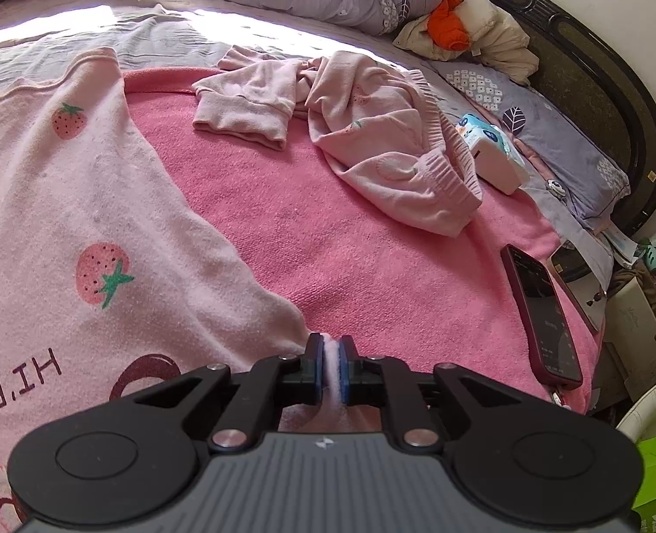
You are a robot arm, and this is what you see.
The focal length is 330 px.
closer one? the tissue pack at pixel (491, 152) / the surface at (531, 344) The surface at (531, 344)
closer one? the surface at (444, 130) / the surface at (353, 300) The surface at (353, 300)
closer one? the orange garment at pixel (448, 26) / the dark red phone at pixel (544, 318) The dark red phone
